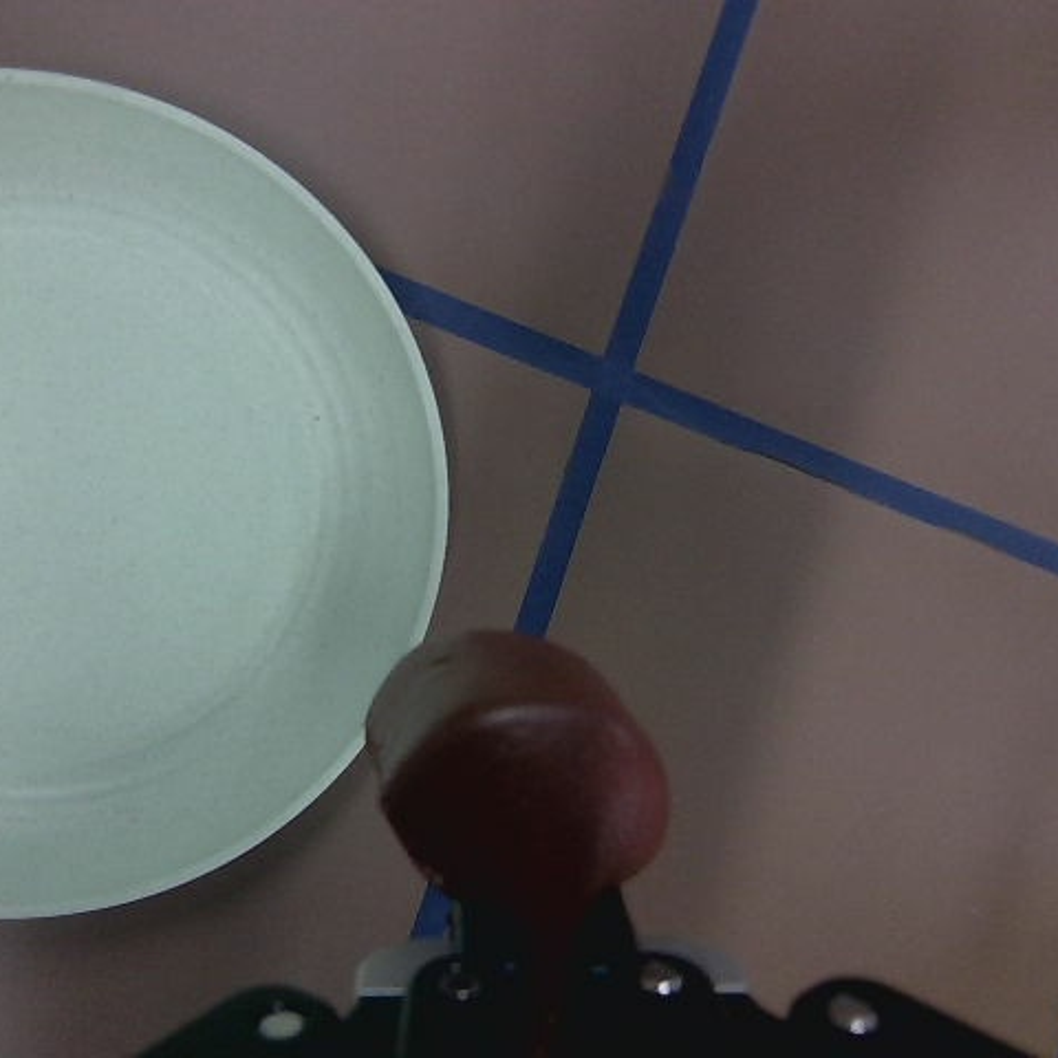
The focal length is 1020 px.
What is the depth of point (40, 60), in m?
0.257
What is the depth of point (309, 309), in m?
0.266
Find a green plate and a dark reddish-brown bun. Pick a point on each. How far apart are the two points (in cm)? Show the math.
Green plate: pixel (47, 483), depth: about 26.0 cm
Dark reddish-brown bun: pixel (514, 785), depth: about 13.8 cm
Gap in the image plane: about 12.1 cm
Depth gap = 26.0 - 13.8 = 12.2 cm
Straight-line distance = sqrt(gap in the image plane^2 + depth gap^2) = sqrt(12.1^2 + 12.2^2) = 17.2 cm
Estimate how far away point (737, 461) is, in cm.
30.9
